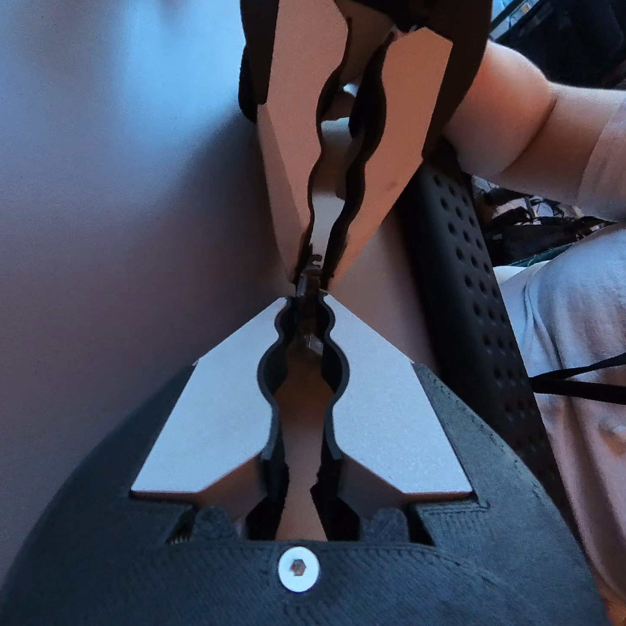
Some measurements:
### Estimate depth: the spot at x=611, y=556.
25.5 cm

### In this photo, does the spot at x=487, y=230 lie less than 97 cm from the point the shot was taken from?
no

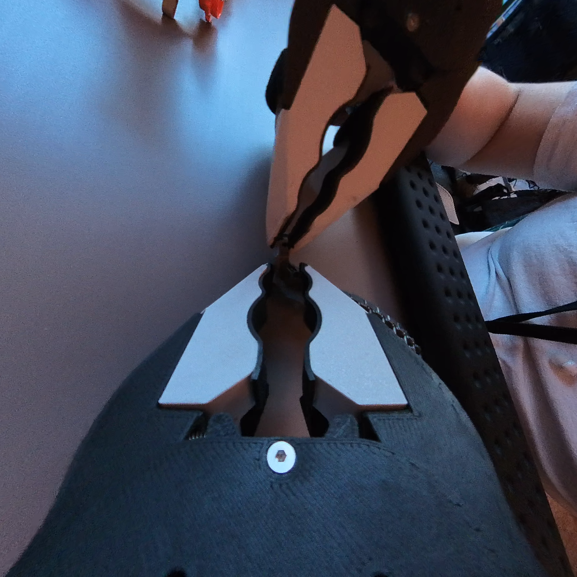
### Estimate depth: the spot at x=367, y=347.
8.0 cm

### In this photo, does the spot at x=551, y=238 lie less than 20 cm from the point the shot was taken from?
no

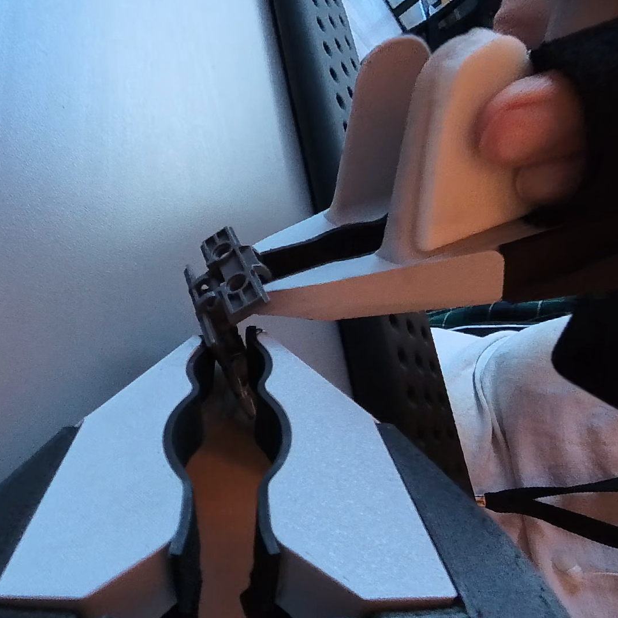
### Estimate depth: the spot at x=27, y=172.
13.1 cm

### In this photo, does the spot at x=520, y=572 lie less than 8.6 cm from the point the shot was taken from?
yes

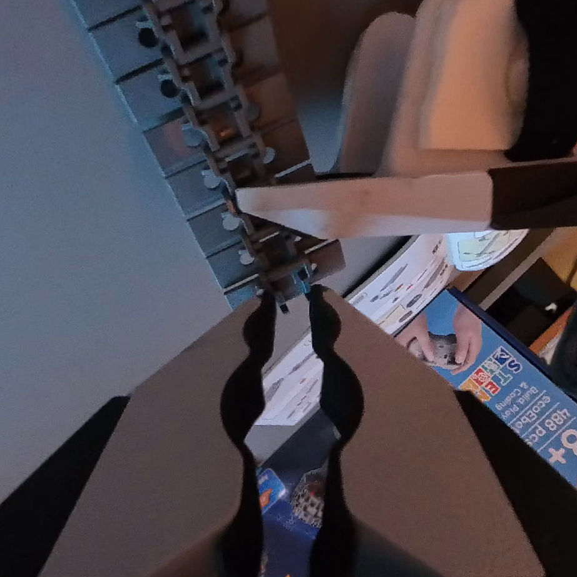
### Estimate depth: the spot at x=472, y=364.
40.0 cm

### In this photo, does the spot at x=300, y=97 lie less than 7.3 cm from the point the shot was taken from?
no

